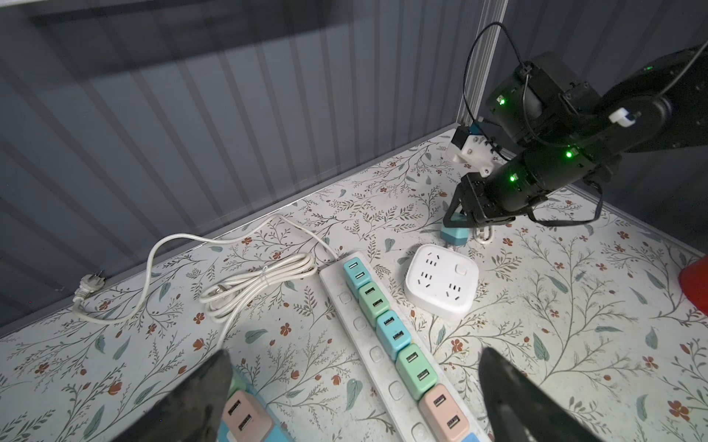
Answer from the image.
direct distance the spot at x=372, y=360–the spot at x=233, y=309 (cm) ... 23.1
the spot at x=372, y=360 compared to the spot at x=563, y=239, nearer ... spot at x=372, y=360
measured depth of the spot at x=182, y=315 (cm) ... 39.5
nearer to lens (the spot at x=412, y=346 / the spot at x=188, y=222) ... spot at x=412, y=346
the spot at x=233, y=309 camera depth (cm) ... 39.1
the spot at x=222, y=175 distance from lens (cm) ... 47.9
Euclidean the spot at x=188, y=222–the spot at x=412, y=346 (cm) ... 47.3
